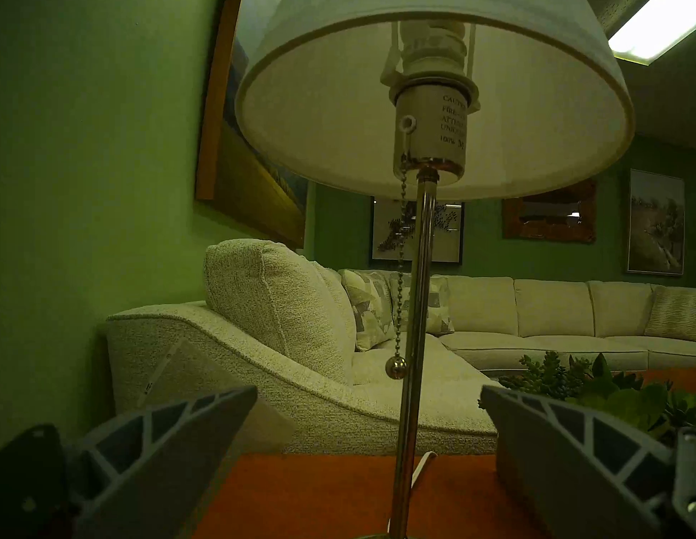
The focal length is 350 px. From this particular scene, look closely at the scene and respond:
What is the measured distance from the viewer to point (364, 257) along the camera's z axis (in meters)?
2.929

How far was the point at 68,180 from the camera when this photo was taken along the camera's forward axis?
0.472 metres

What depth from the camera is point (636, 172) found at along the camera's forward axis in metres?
2.870

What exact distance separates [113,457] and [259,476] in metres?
0.426

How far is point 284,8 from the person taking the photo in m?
0.146

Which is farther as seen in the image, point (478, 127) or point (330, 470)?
point (330, 470)

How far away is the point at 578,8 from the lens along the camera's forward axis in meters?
0.122

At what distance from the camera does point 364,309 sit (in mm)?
1855

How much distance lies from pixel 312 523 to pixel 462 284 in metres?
2.490

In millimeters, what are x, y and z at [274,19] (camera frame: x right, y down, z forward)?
(-33, -112, 149)

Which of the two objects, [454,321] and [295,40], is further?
[454,321]

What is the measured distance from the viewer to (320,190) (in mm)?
2960

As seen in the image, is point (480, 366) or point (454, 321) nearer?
point (480, 366)

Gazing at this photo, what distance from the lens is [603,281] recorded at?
2.864 m

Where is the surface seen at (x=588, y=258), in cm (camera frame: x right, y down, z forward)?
(215.4, -12.3, 287.8)

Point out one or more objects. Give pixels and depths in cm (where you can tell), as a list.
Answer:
- slim chrome pole (415, 339): 21.4 cm
- beaded pull chain (400, 286)
- small round bead (394, 365)

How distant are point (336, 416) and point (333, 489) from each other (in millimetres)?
127

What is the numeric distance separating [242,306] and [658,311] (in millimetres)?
3236
